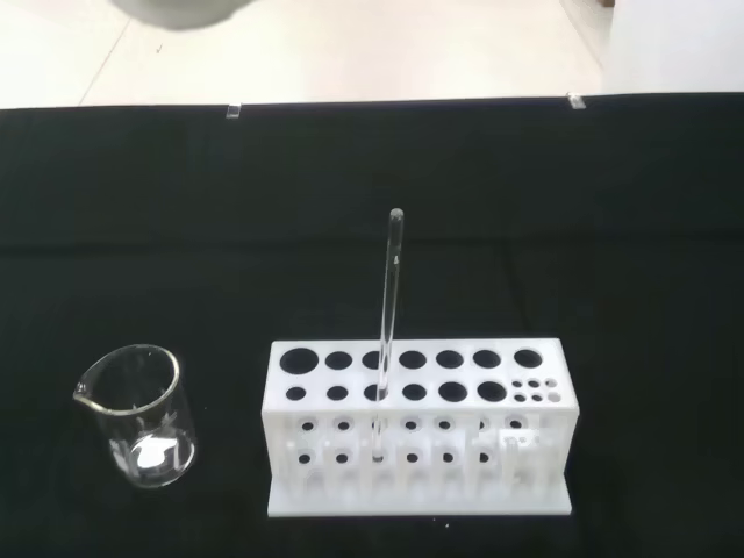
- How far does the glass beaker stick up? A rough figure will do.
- It stands 0.10 meters high.
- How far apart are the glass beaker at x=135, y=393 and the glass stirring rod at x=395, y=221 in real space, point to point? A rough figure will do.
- Approximately 0.28 meters.
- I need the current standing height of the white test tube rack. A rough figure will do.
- It stands 0.09 meters high.
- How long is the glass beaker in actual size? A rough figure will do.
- 0.11 meters or so.
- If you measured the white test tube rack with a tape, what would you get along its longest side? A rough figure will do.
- around 0.23 meters
